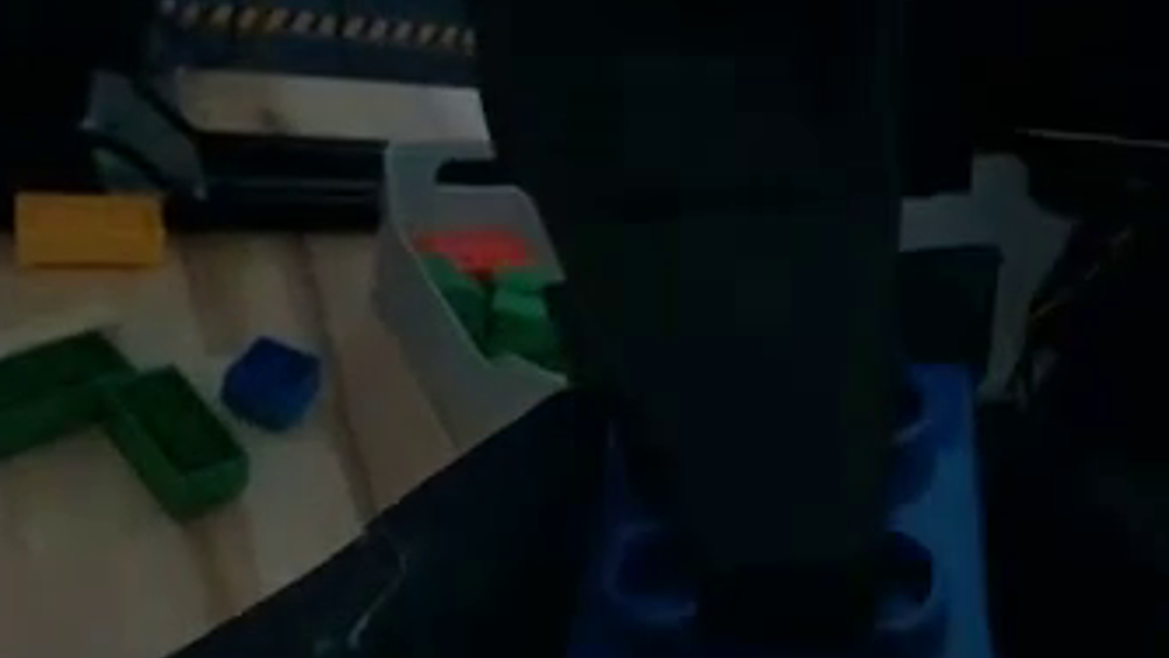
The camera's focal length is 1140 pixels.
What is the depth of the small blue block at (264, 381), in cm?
49.2
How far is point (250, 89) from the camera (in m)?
0.739
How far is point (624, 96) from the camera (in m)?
0.102
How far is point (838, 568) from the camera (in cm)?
8.0
